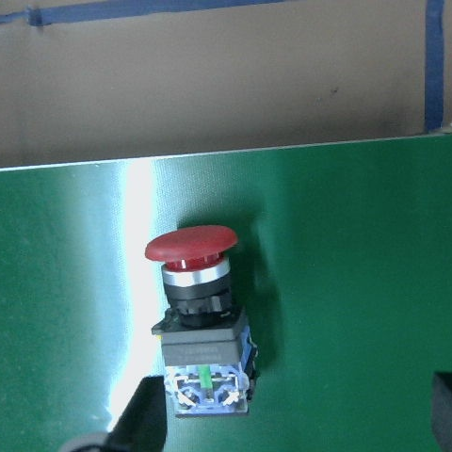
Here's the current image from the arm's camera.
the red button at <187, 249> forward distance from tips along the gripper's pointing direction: 0.022 metres.
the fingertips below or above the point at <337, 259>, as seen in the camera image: Below.
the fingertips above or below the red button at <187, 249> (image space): Below.
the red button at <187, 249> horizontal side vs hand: Left.
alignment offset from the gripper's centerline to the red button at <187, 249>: Left: 0.043 metres, up: 0.046 metres.
